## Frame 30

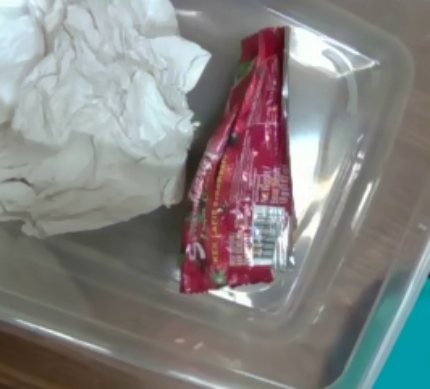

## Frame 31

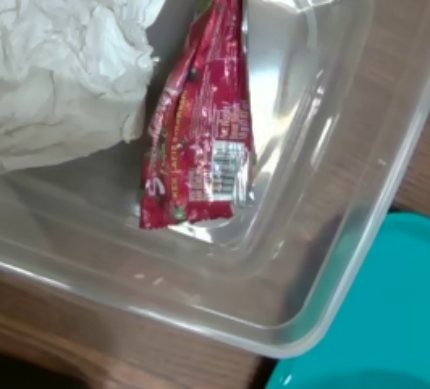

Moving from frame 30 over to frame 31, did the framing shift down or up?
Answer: down
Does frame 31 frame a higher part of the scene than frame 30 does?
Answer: no
